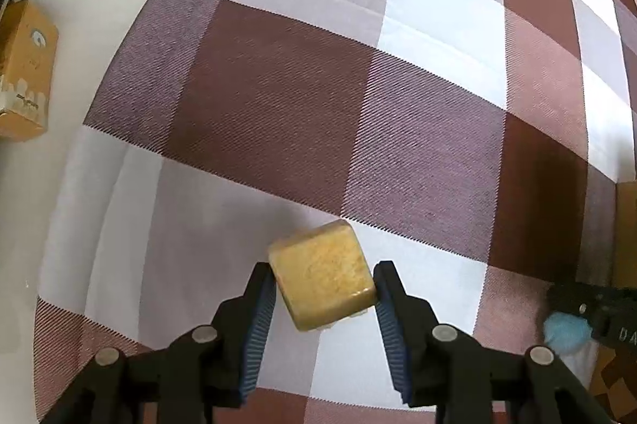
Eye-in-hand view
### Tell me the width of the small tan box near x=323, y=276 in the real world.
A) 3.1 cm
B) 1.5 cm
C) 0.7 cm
A)

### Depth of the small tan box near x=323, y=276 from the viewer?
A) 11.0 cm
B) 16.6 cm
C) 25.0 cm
A)

